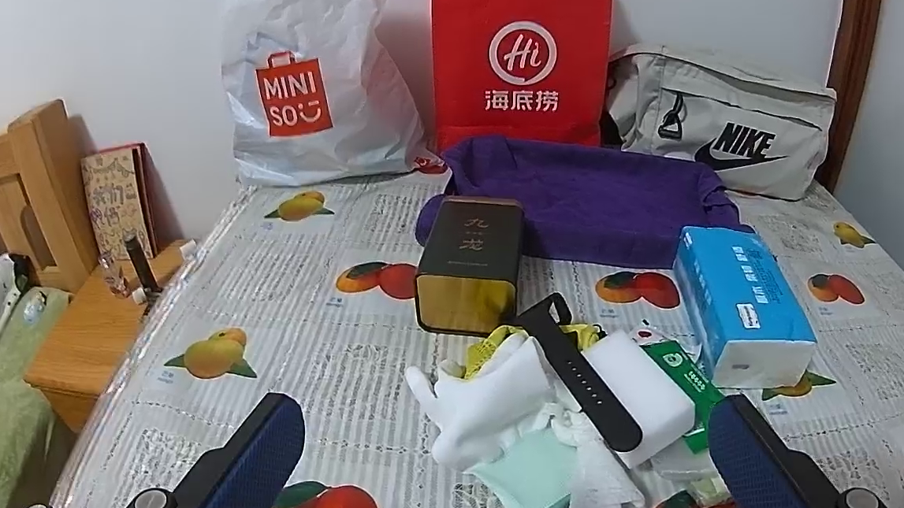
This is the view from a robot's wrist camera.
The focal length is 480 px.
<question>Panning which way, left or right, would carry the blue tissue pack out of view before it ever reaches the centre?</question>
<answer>left</answer>
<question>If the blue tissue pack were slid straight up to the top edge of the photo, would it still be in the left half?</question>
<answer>no</answer>
